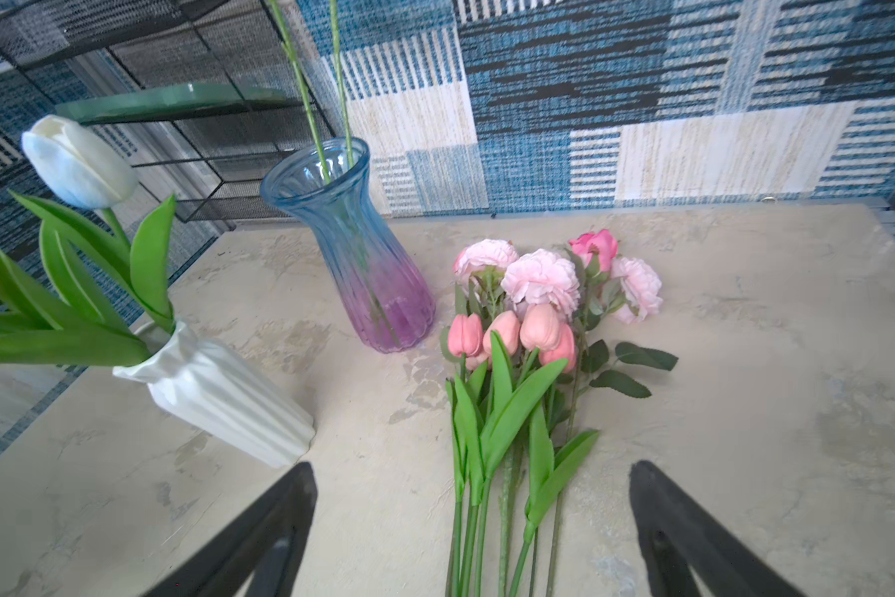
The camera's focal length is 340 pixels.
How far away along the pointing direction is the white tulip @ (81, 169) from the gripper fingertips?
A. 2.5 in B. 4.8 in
B
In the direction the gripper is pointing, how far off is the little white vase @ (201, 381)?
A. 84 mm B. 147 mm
B
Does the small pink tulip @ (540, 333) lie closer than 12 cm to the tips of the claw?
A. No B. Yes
A
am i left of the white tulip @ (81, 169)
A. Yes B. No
B
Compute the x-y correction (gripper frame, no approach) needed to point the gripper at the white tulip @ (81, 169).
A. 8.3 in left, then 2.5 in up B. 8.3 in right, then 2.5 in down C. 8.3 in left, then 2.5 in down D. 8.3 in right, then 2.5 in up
A
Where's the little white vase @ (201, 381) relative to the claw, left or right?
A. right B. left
B
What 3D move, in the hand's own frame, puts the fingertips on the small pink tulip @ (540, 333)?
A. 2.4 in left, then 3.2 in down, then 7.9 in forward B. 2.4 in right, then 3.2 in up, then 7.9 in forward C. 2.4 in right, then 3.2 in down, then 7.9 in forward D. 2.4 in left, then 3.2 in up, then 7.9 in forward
C
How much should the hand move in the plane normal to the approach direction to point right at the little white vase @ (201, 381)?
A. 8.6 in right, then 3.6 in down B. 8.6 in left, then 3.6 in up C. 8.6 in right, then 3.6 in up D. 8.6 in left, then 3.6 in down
D
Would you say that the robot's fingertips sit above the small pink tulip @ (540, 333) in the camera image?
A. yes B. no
B
